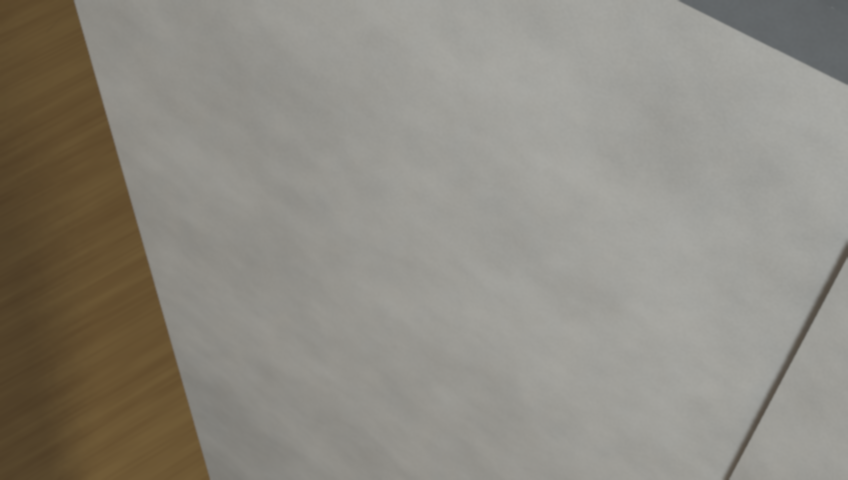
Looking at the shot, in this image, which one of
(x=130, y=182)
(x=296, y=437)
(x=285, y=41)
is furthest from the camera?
(x=296, y=437)

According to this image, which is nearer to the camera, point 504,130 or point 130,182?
point 504,130

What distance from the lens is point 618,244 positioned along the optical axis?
443 mm

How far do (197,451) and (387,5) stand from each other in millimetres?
648

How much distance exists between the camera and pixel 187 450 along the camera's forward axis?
3.333ft

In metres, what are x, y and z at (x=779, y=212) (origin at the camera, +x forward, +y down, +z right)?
(0.386, -0.007, 0.090)

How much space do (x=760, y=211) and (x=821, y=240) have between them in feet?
0.06

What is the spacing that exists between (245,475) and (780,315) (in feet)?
1.66

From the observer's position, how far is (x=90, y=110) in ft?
3.78

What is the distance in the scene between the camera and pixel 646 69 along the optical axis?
373mm

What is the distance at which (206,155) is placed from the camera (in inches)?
22.18

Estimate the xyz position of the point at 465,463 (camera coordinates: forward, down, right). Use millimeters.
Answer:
(653, 96, 18)

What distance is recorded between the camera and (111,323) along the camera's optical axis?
106.2cm

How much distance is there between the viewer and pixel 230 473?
888 mm

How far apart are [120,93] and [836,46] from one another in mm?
304

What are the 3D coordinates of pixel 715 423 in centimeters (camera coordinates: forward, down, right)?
(49.3, 5.9, 9.4)

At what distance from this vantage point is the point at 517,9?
385 mm

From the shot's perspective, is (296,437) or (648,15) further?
(296,437)

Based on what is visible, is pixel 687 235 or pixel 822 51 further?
pixel 687 235

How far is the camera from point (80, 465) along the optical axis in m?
1.01

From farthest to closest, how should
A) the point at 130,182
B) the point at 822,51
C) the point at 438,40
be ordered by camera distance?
the point at 130,182, the point at 438,40, the point at 822,51

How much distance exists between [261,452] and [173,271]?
172 millimetres
